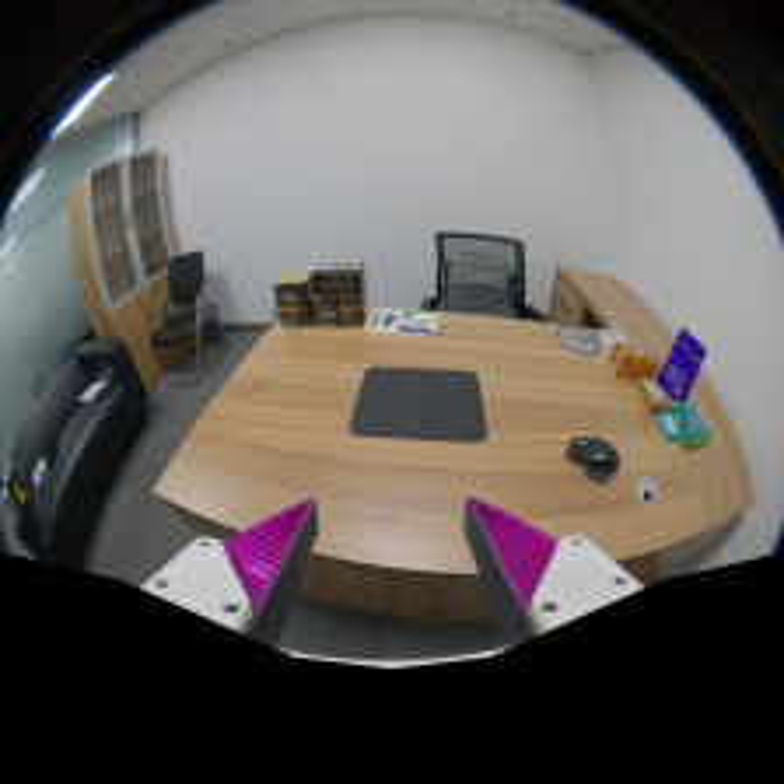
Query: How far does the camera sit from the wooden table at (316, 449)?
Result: 536 mm
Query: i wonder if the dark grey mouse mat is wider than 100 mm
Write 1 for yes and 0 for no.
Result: 1
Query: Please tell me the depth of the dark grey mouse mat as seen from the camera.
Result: 618 mm
